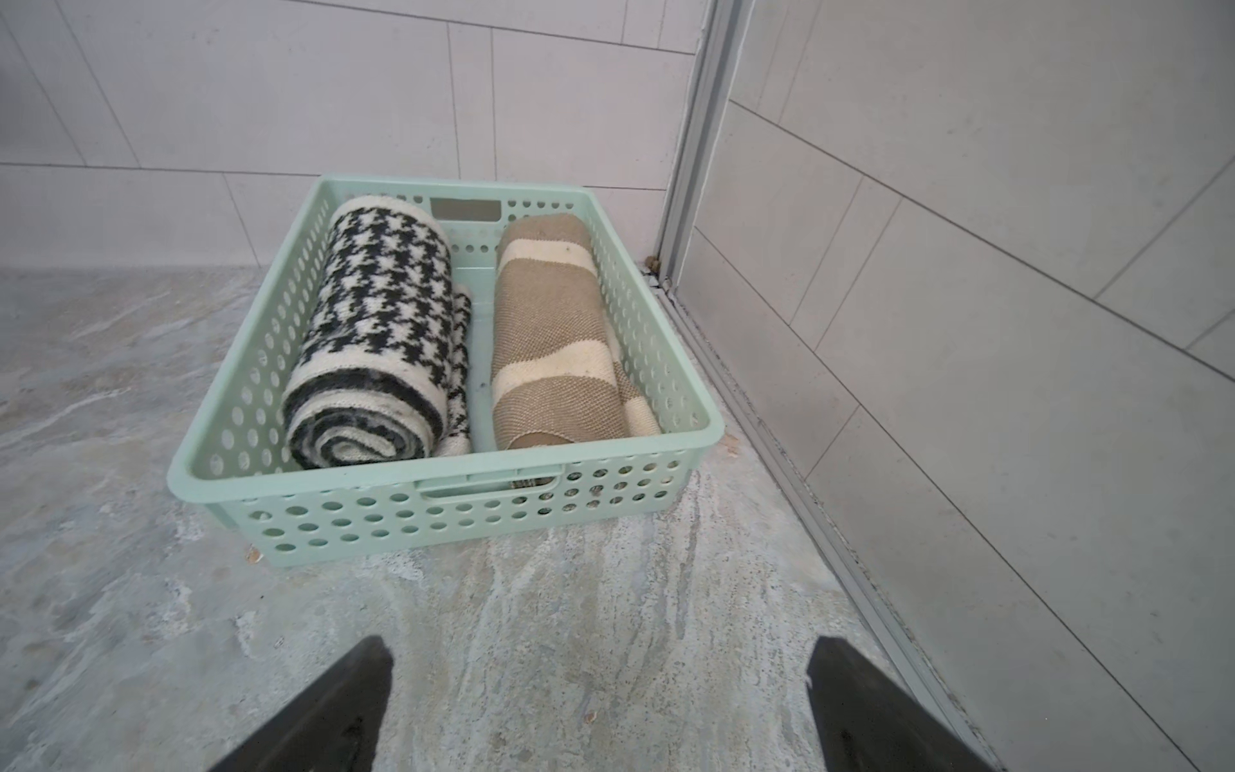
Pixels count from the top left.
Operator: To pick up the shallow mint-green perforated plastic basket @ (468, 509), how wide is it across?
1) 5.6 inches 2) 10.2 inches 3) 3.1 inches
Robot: 2
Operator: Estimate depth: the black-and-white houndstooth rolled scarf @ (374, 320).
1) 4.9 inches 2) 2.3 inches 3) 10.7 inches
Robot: 3
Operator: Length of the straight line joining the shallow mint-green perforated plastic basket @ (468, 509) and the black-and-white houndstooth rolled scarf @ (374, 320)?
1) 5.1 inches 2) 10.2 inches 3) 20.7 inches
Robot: 1
